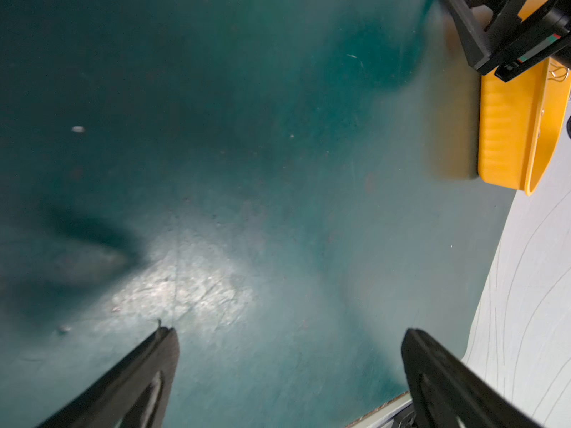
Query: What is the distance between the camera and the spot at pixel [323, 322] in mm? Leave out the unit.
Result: 217
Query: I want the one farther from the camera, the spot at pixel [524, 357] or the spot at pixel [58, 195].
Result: spot at pixel [524, 357]
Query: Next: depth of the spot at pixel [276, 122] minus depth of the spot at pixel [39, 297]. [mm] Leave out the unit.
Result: 43
